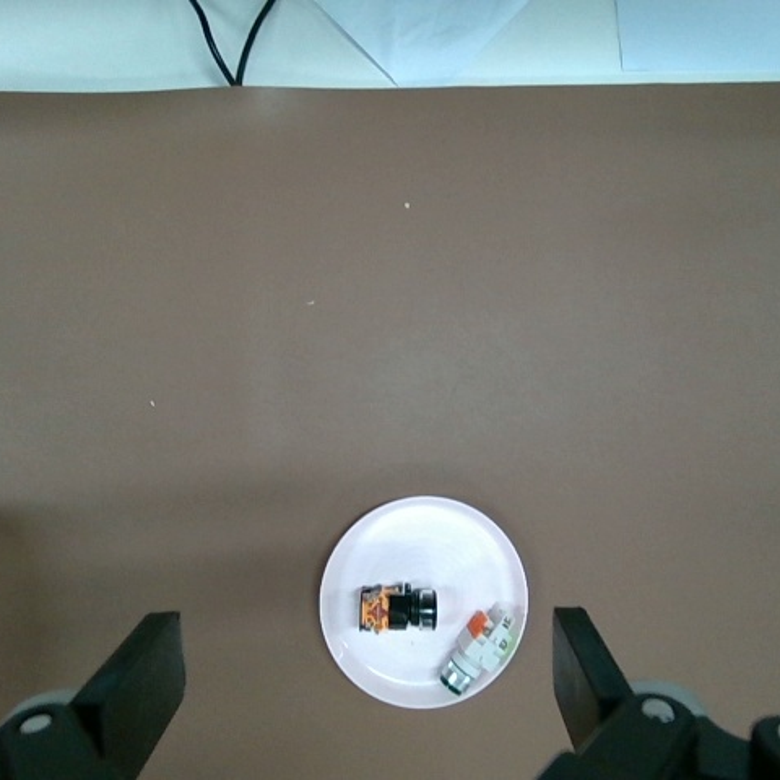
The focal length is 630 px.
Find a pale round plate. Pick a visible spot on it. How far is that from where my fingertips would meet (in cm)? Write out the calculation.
Where the fingertips would meet: at (366, 621), depth ≈ 16.4 cm
Pale round plate: at (434, 543), depth ≈ 56.9 cm
Forward = object depth - fingertip depth = 56.9 - 16.4 = 40.5 cm
Right of the fingertips ≈ 3.5 cm
Down from the fingertips ≈ 7.7 cm
Straight-line distance = √(forward² + right² + down²) = √(40.5² + 3.5² + 7.7²) = 41.4 cm
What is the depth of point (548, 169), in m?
0.601
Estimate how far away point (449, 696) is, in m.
0.551
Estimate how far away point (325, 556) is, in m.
0.564
